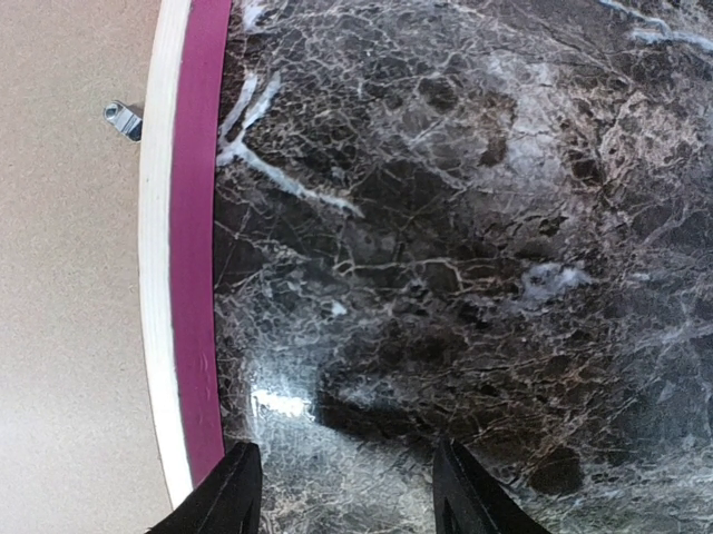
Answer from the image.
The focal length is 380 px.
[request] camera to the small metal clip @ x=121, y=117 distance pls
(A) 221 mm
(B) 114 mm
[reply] (B)
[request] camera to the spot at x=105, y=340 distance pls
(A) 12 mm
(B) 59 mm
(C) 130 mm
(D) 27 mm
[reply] (C)
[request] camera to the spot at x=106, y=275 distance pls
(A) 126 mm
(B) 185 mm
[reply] (A)
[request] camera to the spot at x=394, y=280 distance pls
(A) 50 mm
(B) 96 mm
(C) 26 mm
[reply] (B)
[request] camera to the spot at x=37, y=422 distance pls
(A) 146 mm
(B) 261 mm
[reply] (A)
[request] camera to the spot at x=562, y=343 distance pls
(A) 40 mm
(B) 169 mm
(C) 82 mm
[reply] (C)
